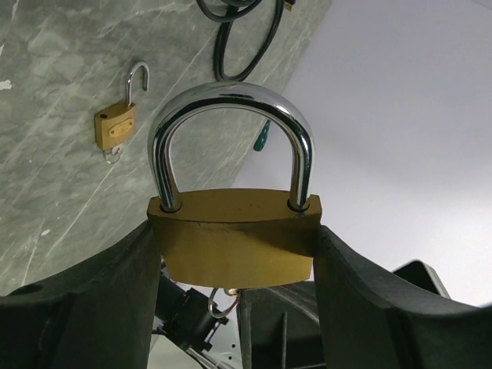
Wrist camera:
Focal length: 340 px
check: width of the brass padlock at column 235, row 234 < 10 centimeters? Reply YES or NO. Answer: YES.
